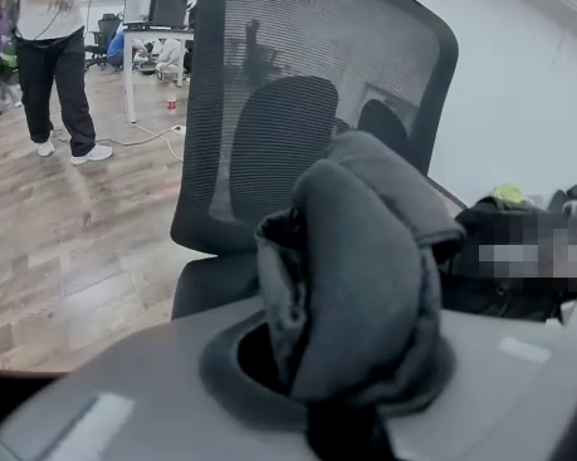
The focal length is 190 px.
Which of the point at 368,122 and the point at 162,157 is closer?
the point at 368,122

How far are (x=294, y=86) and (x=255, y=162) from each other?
0.116 m

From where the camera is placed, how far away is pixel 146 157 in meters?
1.036

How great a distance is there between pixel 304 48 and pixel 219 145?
174 millimetres

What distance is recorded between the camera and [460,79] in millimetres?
1146

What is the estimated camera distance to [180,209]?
24.7 centimetres

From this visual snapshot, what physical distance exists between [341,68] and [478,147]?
2455 mm

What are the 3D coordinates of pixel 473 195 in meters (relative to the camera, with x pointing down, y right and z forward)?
(-0.331, 2.212, 1.630)

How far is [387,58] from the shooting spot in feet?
0.663

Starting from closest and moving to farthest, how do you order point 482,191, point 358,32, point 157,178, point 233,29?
point 233,29 < point 358,32 < point 157,178 < point 482,191

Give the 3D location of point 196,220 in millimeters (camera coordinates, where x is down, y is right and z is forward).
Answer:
(-11, -132, 266)

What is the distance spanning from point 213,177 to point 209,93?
105 millimetres

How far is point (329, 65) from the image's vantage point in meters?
0.197

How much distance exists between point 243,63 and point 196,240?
26.3 cm

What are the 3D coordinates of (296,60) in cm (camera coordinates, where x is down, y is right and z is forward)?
(-21.8, 0.3, 18.7)

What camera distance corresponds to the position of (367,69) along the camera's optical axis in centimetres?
20.8

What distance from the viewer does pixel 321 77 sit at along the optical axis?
7.99 inches

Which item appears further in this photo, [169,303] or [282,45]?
[169,303]

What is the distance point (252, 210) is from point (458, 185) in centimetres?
259.0

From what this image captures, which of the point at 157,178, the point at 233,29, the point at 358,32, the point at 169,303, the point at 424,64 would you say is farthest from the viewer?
the point at 157,178

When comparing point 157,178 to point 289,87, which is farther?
point 157,178

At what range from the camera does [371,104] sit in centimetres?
23.7

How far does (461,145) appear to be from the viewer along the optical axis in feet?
4.901
